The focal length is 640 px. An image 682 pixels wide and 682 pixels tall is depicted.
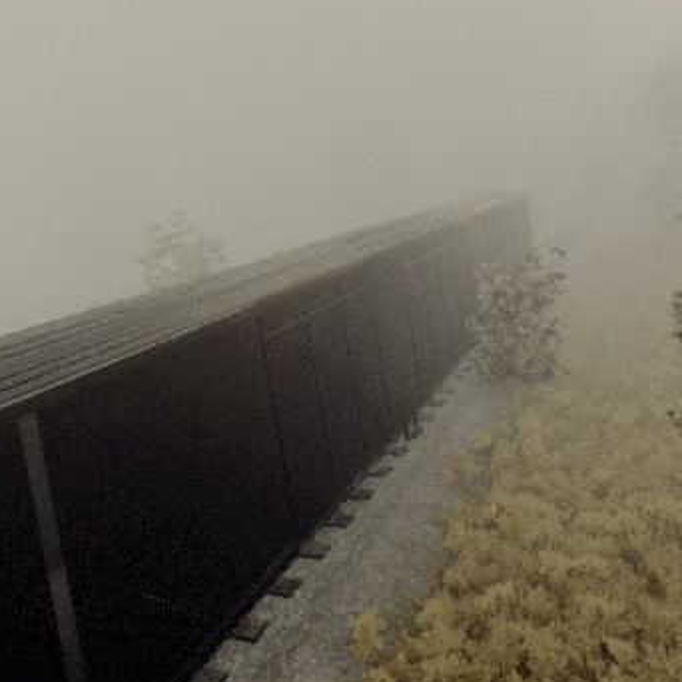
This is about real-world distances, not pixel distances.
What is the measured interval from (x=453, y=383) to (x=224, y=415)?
12195 millimetres

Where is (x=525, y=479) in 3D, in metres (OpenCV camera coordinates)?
(3.73, 2.70, 14.04)

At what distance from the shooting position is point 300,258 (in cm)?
1230

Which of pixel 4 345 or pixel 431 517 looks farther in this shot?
pixel 431 517

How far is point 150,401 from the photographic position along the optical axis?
7.27 m

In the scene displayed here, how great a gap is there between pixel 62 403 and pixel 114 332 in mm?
1573

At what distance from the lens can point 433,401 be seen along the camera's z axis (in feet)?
60.0

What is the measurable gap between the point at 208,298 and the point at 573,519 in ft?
27.4

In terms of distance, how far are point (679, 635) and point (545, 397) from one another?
918 centimetres

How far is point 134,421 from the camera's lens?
7.05m

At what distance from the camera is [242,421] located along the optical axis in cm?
887

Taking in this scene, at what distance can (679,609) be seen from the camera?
369 inches

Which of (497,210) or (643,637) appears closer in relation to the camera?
(643,637)

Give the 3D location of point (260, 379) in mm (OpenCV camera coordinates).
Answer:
(-1170, 504, 9282)

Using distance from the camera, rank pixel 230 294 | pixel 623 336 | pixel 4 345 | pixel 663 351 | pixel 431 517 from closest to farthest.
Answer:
pixel 4 345 → pixel 230 294 → pixel 431 517 → pixel 663 351 → pixel 623 336

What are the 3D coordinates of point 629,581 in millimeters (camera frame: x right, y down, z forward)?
(4416, 3588, 11002)

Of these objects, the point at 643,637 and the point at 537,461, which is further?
the point at 537,461

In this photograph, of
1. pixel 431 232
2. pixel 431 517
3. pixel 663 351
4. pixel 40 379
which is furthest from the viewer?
pixel 663 351

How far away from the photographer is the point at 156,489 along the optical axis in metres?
7.35

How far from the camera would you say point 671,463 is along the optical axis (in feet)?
45.5
